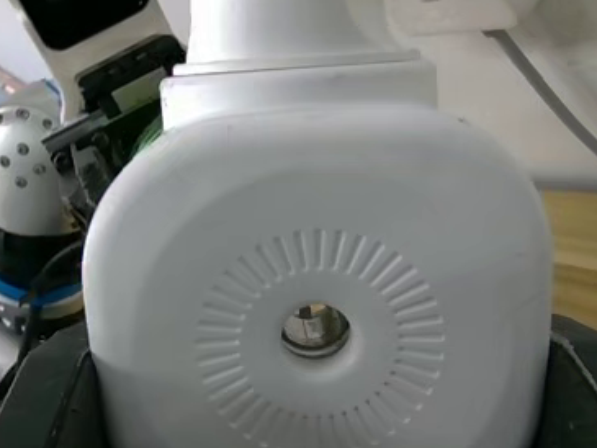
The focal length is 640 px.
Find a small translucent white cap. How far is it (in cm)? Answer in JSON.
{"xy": [303, 8], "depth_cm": 7.5}
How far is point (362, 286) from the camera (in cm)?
7.5
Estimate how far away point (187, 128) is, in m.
0.07
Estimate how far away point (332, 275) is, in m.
0.07
